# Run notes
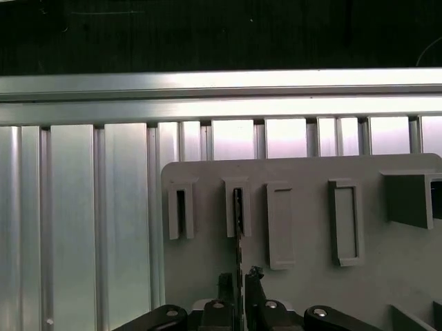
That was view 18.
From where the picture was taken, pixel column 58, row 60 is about 98.1 centimetres away.
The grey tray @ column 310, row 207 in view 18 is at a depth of 19.6 centimetres.
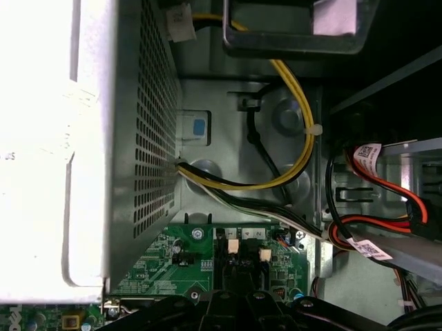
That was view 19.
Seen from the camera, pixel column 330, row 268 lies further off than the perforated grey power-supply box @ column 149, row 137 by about 11.4 centimetres.
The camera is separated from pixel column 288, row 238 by 18.8 centimetres.
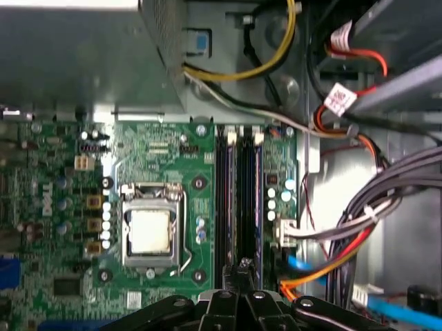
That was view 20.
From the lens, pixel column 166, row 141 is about 22.3 centimetres away.
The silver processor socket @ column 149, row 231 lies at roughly 21.5 centimetres from the camera.
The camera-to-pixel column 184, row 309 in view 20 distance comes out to 9.4 centimetres.
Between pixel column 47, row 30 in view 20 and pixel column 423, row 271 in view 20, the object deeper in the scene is pixel column 423, row 271 in view 20.
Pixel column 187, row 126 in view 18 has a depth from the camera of 20.2 centimetres.
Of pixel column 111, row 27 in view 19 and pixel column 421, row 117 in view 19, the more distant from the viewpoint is pixel column 421, row 117 in view 19.
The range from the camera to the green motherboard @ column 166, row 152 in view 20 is 22.3 centimetres.
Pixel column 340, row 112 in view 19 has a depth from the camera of 18.9 centimetres.
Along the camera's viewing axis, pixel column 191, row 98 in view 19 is 20.7 centimetres out.
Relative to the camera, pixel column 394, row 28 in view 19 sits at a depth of 12.2 centimetres.
